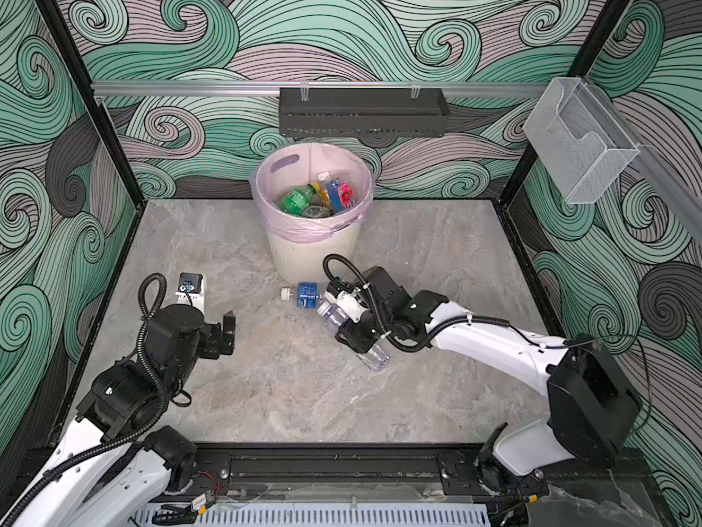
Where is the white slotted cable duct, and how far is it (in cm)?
(436, 516), 70.9 cm
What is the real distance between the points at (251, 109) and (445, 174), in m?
0.629
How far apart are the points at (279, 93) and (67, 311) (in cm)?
72.6
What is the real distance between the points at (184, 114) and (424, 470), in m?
1.016
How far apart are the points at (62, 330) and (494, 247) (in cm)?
115.3
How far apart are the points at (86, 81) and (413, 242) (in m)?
0.962
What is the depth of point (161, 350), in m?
0.495
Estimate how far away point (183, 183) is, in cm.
122.0
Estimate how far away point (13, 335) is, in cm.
74.7
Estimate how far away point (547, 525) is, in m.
0.703
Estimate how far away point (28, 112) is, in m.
0.783
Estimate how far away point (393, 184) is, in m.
1.230
